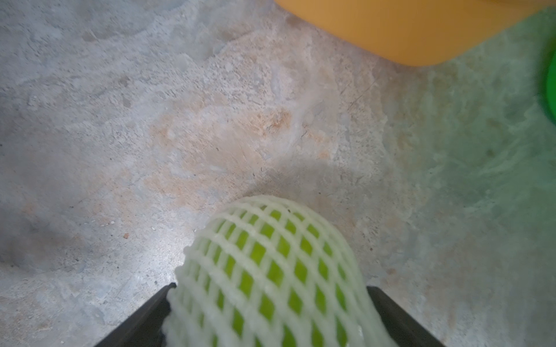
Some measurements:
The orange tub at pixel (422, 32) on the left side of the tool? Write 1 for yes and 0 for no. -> 0
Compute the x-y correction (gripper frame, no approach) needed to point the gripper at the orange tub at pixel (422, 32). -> Move the gripper 2.7 inches right and 4.2 inches up.
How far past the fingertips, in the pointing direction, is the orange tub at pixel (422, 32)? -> Around 1.8 inches forward.
